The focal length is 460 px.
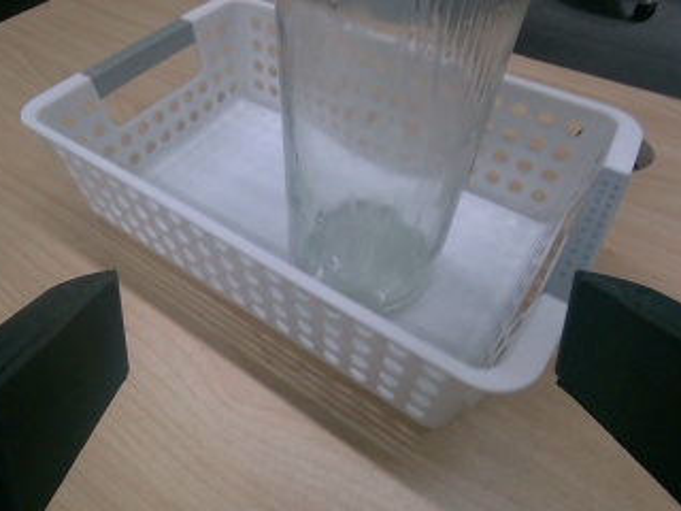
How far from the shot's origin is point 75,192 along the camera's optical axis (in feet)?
0.95

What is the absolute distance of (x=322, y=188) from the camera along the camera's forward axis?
182 millimetres

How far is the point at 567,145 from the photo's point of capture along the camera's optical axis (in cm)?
25.5

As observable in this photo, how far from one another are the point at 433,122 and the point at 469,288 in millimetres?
125

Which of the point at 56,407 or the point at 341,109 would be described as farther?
the point at 341,109

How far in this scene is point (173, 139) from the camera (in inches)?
12.23

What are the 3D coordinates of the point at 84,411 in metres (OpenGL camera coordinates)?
(-0.042, -0.026, -0.072)

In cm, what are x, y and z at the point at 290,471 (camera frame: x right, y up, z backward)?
(-2.1, -9.2, -19.4)

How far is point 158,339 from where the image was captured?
9.00 inches

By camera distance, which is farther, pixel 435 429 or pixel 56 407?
pixel 435 429

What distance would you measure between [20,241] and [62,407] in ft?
0.83

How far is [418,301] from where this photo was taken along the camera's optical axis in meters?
0.25

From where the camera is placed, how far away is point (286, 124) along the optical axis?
17.9 centimetres

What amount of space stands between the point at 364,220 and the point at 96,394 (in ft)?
0.42

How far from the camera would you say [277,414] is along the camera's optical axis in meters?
0.21

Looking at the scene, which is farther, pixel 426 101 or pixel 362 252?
pixel 362 252

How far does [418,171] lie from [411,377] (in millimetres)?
75

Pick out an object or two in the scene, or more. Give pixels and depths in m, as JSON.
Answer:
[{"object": "jar", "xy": [394, 139], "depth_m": 0.157}]
